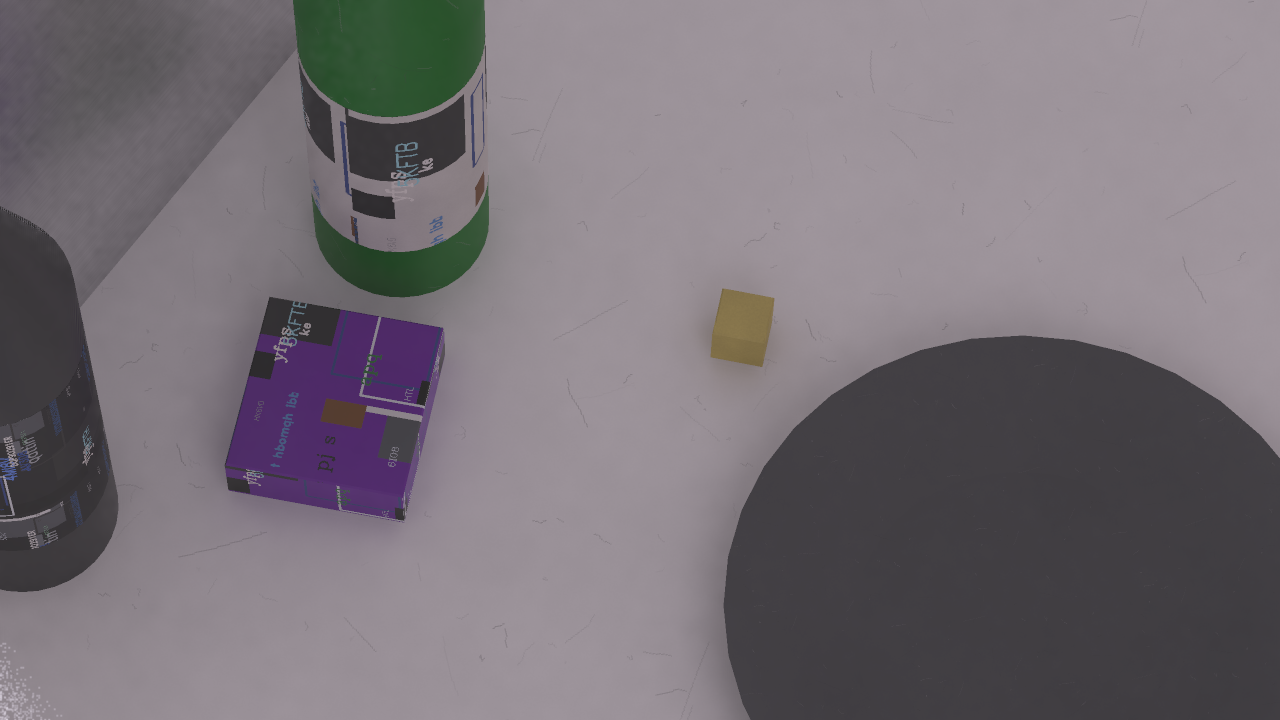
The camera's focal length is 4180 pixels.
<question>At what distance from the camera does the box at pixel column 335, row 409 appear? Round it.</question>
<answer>~1.7 metres.</answer>
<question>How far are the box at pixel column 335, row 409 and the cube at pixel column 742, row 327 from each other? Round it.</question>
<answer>~0.2 metres.</answer>
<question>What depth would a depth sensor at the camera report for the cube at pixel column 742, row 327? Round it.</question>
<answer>~1.8 metres.</answer>
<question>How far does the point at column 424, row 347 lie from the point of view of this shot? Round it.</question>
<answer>~1.8 metres.</answer>
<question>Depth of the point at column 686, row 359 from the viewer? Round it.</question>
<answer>~1.8 metres.</answer>
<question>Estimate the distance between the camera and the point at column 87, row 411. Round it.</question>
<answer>~1.6 metres.</answer>
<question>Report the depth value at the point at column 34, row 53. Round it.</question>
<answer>~1.6 metres.</answer>
